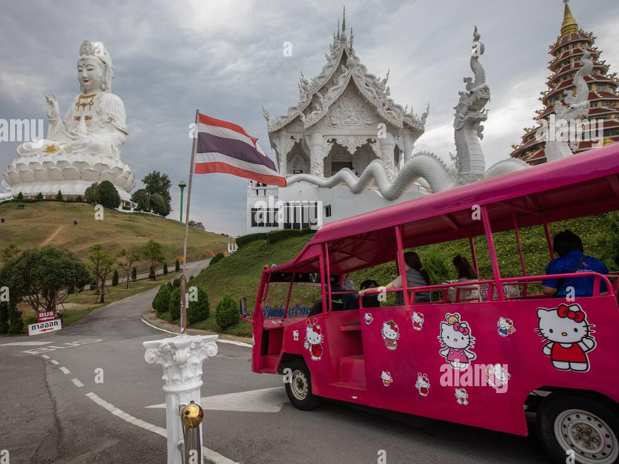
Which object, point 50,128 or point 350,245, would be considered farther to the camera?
point 50,128

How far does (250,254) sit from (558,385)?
21929 millimetres

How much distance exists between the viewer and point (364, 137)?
29402 mm

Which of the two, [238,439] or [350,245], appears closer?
[238,439]

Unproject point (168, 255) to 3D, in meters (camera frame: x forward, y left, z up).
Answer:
(51.60, 19.67, -3.33)

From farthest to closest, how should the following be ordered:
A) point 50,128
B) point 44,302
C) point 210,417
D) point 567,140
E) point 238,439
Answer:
1. point 50,128
2. point 44,302
3. point 567,140
4. point 210,417
5. point 238,439

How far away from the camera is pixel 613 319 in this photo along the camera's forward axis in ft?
10.3

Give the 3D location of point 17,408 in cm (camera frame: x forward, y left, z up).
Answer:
(621, 507, -307)

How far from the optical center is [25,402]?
6.62 metres

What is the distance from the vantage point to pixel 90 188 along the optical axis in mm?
60840

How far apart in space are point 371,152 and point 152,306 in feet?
71.3

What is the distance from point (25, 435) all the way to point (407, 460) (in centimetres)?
496

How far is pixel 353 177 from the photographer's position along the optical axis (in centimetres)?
2187

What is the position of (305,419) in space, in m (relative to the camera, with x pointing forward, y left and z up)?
(5.10, 0.06, -2.56)

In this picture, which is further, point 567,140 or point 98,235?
point 98,235

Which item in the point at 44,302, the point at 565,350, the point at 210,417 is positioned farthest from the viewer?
the point at 44,302

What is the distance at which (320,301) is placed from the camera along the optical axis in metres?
5.58

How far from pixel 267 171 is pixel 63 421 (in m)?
4.92

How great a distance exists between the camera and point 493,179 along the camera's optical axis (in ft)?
13.6

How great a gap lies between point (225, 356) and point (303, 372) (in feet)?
19.2

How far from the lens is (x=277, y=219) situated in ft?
90.2

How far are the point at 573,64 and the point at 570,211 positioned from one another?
31.7 m

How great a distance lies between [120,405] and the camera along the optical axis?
6.07 metres
